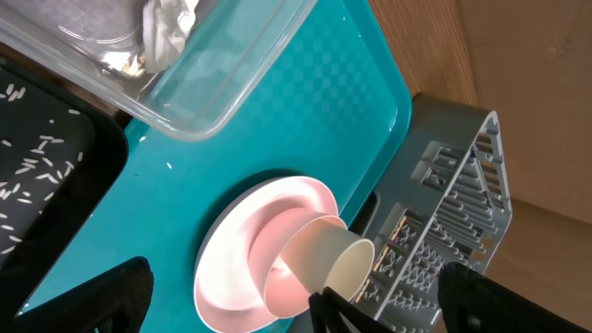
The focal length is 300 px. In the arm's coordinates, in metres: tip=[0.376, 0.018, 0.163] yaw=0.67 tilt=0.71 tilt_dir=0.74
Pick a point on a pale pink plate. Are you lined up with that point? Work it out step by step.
Pale pink plate: pixel (231, 308)
Going straight down, the gripper lands at: (140, 140)
Error right in the picture ~ 0.055 m
Error up in the picture ~ -0.204 m
Picture right, in the arm's axes = (cos(yaw), sin(yaw)) = (cos(0.67), sin(0.67)) = (0.784, 0.621)
Picture up, in the arm's axes = (-sin(yaw), cos(yaw)) = (-0.621, 0.784)
Move = error right * picture right + error up * picture up = 0.055 * (0.784, 0.621) + (-0.204) * (-0.621, 0.784) = (0.170, -0.126) m
New position = tip + move = (0.376, 0.018) + (0.170, -0.126) = (0.546, -0.108) m
Distance to move = sqrt(0.170**2 + (-0.126)**2) = 0.212 m
Lined up (within 0.02 m)? 0.212 >= 0.02, so no
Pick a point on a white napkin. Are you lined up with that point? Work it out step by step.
White napkin: pixel (169, 15)
Going straight down, the gripper lands at: (140, 140)
Error right in the picture ~ 0.019 m
Error up in the picture ~ 0.080 m
Picture right, in the arm's axes = (cos(yaw), sin(yaw)) = (cos(0.67), sin(0.67)) = (0.784, 0.621)
Picture up, in the arm's axes = (-sin(yaw), cos(yaw)) = (-0.621, 0.784)
Move = error right * picture right + error up * picture up = 0.019 * (0.784, 0.621) + 0.080 * (-0.621, 0.784) = (-0.035, 0.075) m
New position = tip + move = (0.376, 0.018) + (-0.035, 0.075) = (0.341, 0.093) m
Distance to move = sqrt((-0.035)**2 + 0.075**2) = 0.083 m
Lined up (within 0.02 m)? 0.083 >= 0.02, so no
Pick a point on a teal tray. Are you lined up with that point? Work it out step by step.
Teal tray: pixel (317, 126)
Going straight down, the gripper lands at: (140, 140)
Error right in the picture ~ 0.177 m
Error up in the picture ~ -0.021 m (measured parallel to the ground, though from here the point appears above the landing spot)
Picture right, in the arm's axes = (cos(yaw), sin(yaw)) = (cos(0.67), sin(0.67)) = (0.784, 0.621)
Picture up, in the arm's axes = (-sin(yaw), cos(yaw)) = (-0.621, 0.784)
Move = error right * picture right + error up * picture up = 0.177 * (0.784, 0.621) + (-0.021) * (-0.621, 0.784) = (0.152, 0.093) m
New position = tip + move = (0.376, 0.018) + (0.152, 0.093) = (0.528, 0.111) m
Distance to move = sqrt(0.152**2 + 0.093**2) = 0.178 m
Lined up (within 0.02 m)? 0.178 >= 0.02, so no
